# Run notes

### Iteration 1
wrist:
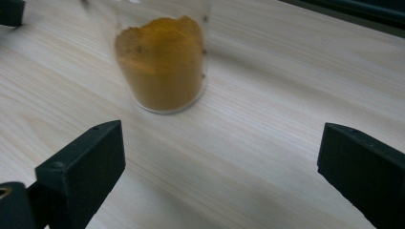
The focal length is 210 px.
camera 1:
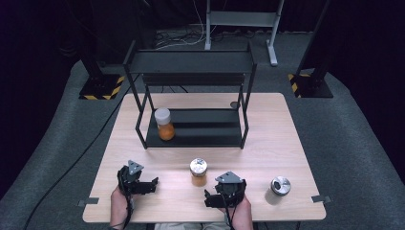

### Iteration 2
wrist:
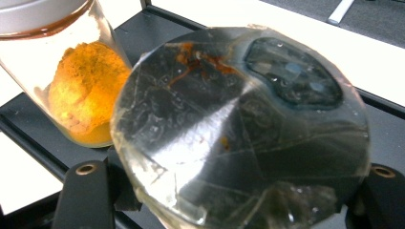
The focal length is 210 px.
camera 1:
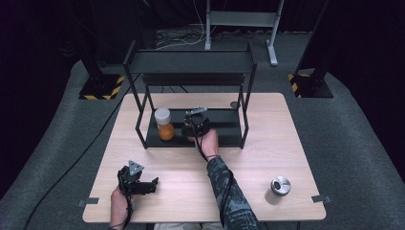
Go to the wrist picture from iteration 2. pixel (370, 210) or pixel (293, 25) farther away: pixel (293, 25)
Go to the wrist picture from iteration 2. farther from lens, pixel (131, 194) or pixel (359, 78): pixel (359, 78)
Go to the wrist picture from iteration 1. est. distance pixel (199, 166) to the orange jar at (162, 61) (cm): 9.4
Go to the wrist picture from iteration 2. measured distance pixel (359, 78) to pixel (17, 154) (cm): 39.1
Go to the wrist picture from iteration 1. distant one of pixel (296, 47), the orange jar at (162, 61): pixel (296, 47)
